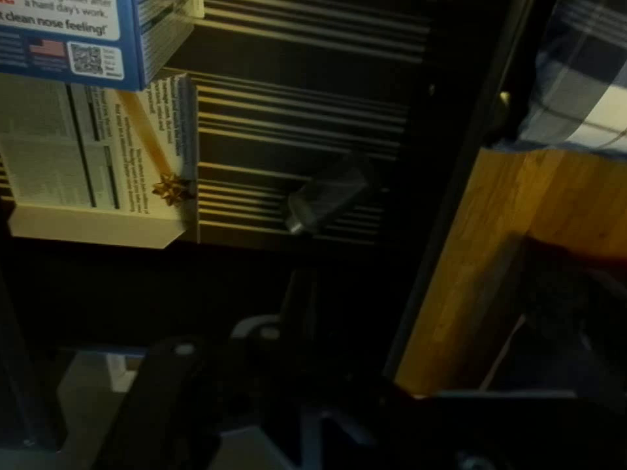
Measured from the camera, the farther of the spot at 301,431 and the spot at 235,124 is the spot at 235,124.
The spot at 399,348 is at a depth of 360 millimeters.
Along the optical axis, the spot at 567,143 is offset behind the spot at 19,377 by 491 millimeters.
